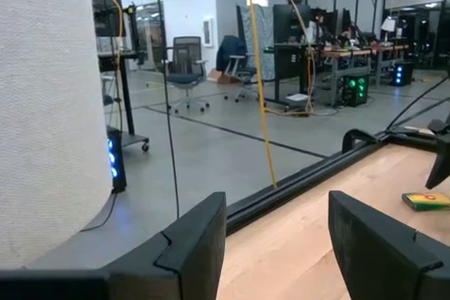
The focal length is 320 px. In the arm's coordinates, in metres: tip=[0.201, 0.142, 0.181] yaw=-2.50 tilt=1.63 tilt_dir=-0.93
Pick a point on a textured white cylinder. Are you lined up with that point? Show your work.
Textured white cylinder: at (20, 179)
Spot straight below the gripper: below the image
Offset right in the image ≈ -0.104 m
Offset up in the image ≈ 0.023 m
Image right, in the arm's axes = (cos(yaw), sin(yaw)) = (cos(-2.50), sin(-2.50)) = (-0.801, -0.598)
Image up, in the arm's axes = (-sin(yaw), cos(yaw)) = (0.598, -0.801)
Move = offset right × image right + offset up × image up = -0.104 × (-0.801, -0.598) + 0.023 × (0.598, -0.801) = (0.097, 0.044) m
New position = tip + move = (0.201, 0.142) + (0.097, 0.044) = (0.298, 0.186) m
Length of the move = √(0.097² + 0.044²) = 0.107 m
Lined up (within 0.02 m)? 0.107 ≥ 0.02, so no
